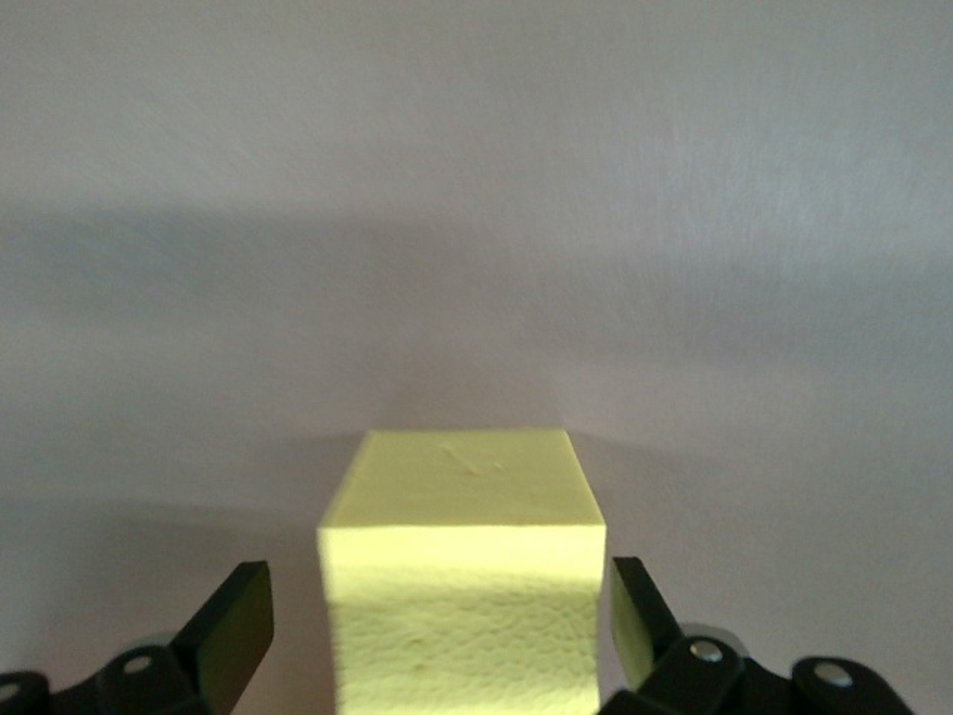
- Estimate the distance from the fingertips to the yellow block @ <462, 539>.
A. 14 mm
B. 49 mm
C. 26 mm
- B.
